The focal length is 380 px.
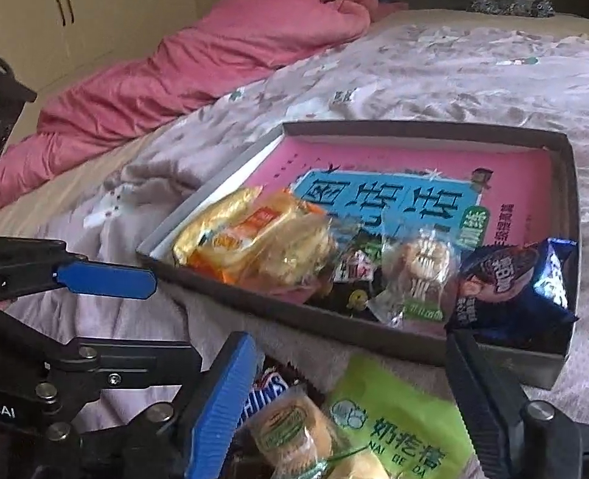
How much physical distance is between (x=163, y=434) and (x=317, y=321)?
0.13 m

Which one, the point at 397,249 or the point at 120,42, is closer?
the point at 397,249

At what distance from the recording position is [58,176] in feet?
2.43

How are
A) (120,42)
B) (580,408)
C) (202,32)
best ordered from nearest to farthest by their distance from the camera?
1. (580,408)
2. (202,32)
3. (120,42)

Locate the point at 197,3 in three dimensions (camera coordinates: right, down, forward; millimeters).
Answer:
(-867, -1902, 2546)

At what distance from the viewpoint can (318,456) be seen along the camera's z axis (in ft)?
0.45

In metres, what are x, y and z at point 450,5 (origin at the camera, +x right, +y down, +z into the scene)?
(0.770, -1.246, 1.556)

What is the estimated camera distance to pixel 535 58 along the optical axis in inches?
22.50

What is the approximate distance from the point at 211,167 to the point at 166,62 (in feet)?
1.71

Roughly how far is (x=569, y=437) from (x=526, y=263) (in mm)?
121

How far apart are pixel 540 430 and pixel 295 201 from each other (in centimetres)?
24.3

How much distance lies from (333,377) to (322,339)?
2.3 cm

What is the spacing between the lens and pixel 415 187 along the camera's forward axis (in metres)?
0.29

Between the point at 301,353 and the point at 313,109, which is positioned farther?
the point at 313,109

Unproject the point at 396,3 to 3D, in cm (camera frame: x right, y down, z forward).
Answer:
(50.9, -130.1, 169.7)

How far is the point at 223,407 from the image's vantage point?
0.09 metres

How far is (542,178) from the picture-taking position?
0.24 m

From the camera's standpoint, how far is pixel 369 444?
0.15 meters

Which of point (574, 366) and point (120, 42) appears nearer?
point (574, 366)

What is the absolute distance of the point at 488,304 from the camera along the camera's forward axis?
0.15m

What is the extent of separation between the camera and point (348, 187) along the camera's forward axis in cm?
32.4

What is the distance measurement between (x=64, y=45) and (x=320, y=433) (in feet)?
8.64

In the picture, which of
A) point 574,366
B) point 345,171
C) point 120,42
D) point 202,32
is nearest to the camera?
point 574,366
